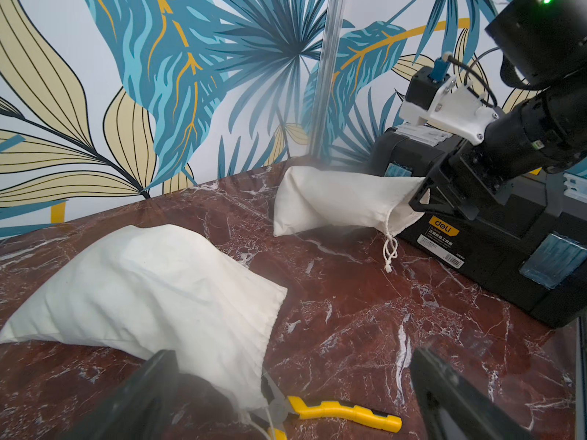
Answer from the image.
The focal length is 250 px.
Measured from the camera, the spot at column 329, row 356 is 32.2 cm away.
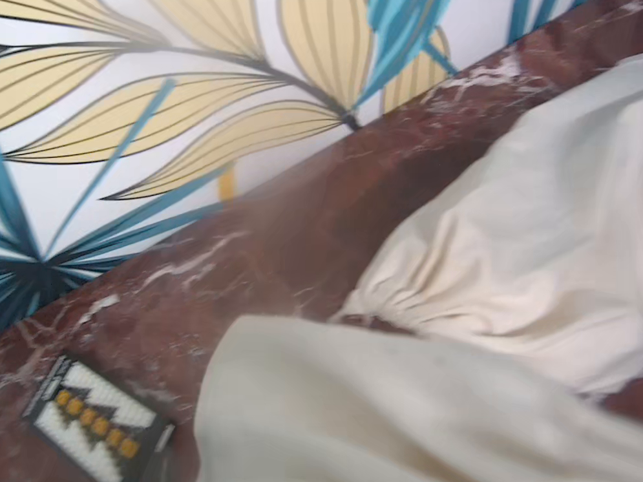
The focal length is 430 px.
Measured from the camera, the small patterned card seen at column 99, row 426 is 33.0 cm away.
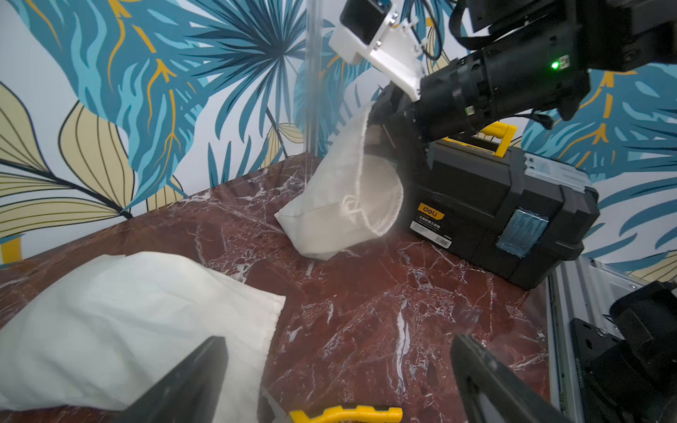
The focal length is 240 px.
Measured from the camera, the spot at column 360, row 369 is 30.5 cm away.
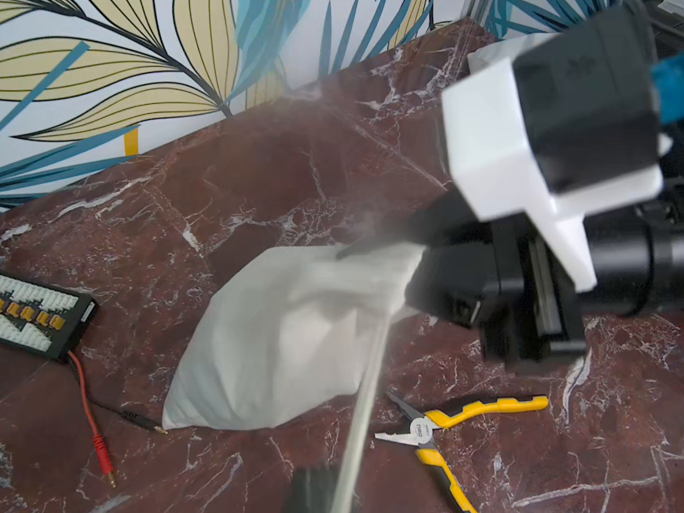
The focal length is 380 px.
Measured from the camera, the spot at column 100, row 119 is 45.9 cm away.
